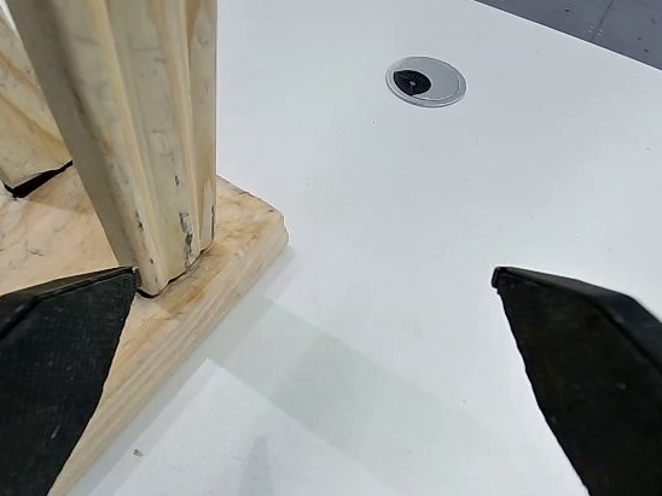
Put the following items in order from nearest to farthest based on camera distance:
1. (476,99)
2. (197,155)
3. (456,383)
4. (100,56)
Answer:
(100,56)
(197,155)
(456,383)
(476,99)

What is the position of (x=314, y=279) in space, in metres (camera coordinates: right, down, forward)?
(-0.008, 0.016, 0.182)

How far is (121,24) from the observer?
0.244ft

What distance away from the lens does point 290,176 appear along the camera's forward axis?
214 millimetres

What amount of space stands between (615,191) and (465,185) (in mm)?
88

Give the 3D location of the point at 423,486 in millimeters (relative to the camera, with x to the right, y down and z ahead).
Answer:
(35, 92, 140)

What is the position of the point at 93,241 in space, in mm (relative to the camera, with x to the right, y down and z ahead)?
(-106, -3, 161)

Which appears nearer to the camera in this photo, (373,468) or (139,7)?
(139,7)

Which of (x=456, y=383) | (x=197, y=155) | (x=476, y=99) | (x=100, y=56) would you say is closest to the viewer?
(x=100, y=56)

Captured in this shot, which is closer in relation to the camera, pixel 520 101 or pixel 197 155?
pixel 197 155

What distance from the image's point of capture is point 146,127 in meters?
0.09

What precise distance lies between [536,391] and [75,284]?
10.0cm

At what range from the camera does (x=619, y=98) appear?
264 mm

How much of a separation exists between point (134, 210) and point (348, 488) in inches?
4.94

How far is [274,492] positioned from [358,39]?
296 millimetres

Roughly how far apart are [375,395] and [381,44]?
0.830 feet

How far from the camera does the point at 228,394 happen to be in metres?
0.15

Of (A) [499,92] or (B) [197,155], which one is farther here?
(A) [499,92]

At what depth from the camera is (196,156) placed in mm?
116

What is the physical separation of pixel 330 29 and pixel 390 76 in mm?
70

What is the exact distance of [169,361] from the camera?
15.0cm

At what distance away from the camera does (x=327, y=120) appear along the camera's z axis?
0.24m

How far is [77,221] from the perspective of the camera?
0.17 metres
